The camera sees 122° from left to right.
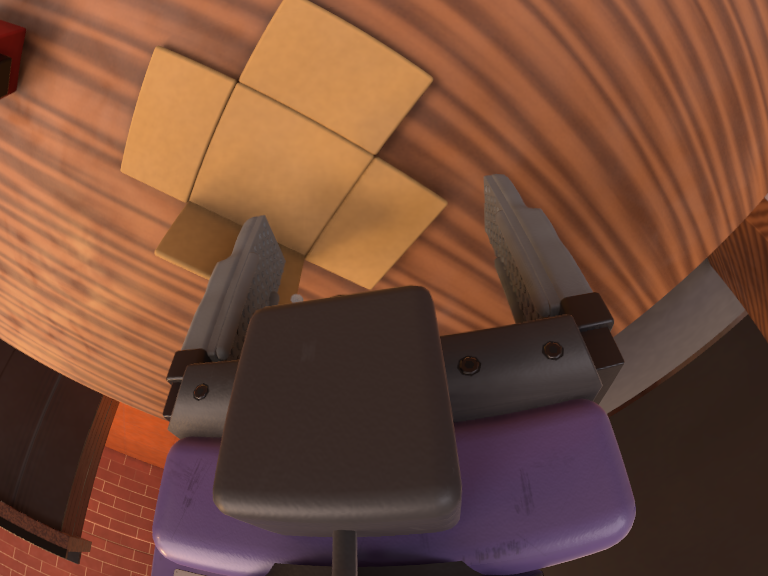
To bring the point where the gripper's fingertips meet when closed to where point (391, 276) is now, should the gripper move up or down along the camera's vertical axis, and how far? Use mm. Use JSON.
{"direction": "down", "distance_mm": 22}

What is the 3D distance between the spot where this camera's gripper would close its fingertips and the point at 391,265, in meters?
0.071

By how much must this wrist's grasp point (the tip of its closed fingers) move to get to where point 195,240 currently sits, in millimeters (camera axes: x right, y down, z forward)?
(-96, 5, 15)

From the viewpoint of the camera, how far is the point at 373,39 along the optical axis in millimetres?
134

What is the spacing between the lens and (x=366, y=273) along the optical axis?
0.228 m

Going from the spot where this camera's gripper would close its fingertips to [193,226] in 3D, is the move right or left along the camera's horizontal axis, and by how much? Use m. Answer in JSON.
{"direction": "left", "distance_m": 0.100}

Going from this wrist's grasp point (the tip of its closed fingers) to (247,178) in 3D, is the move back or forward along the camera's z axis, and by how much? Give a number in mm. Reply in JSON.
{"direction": "forward", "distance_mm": 23}

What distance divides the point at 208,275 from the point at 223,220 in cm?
4.3

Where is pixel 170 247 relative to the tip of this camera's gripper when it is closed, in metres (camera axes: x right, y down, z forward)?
(-0.104, 0.010, 0.002)

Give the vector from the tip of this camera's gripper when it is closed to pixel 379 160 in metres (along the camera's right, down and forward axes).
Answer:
(0.001, -0.035, 0.021)

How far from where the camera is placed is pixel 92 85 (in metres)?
0.131

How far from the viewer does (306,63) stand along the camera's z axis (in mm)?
139

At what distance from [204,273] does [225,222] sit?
1.64 inches

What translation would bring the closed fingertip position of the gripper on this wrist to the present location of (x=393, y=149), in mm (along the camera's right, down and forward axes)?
(8, -42, 23)

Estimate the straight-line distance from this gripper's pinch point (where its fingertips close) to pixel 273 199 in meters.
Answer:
0.069

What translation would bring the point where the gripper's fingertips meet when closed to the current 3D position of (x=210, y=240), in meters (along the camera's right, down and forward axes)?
(-0.090, 0.005, 0.022)

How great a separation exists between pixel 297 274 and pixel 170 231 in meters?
0.076

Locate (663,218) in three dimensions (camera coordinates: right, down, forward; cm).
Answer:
(20.9, -5.2, 20.9)

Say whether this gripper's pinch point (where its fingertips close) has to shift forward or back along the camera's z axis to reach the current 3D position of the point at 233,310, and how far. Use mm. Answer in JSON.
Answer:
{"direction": "back", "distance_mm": 46}

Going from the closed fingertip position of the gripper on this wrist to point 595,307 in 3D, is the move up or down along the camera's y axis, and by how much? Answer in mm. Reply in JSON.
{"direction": "down", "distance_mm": 35}
